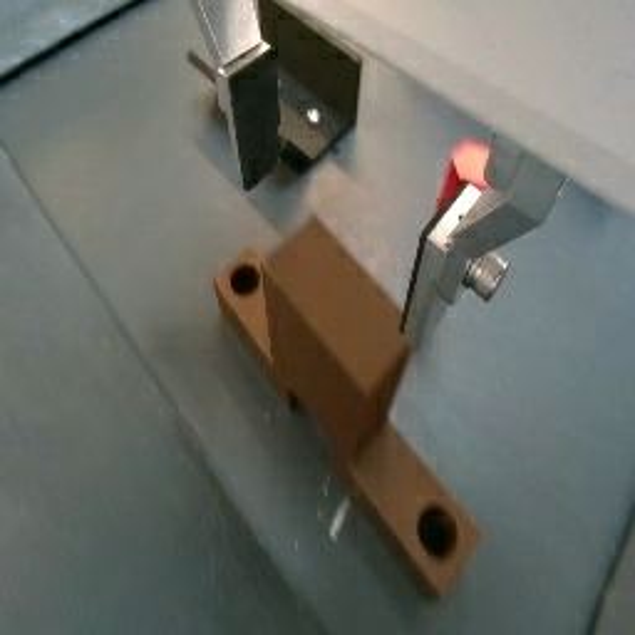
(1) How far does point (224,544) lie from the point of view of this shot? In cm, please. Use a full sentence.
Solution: Looking through the camera, point (224,544) is about 19.7 cm away.
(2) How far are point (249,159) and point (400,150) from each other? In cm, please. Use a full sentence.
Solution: As the crow flies, point (249,159) to point (400,150) is 20.8 cm.
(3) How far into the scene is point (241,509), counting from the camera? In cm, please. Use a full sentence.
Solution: The z-distance from the camera to point (241,509) is 21.7 cm.
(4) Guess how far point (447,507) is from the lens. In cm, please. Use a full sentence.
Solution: Looking through the camera, point (447,507) is about 18.9 cm away.
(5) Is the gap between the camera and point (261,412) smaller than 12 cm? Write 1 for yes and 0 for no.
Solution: 0
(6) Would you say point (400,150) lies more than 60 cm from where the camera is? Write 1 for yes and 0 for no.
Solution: 0
